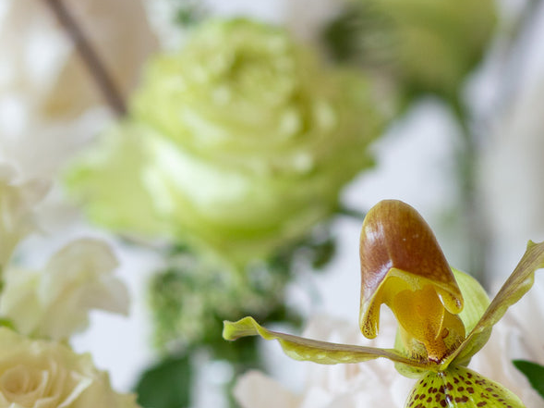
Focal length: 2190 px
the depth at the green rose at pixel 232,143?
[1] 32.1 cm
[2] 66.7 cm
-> 2
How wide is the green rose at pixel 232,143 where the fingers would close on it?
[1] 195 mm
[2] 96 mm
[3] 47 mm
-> 2
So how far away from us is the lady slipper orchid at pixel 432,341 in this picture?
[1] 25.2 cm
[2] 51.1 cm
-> 2
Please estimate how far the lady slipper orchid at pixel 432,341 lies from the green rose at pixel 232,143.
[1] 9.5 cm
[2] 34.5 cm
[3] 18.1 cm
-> 3
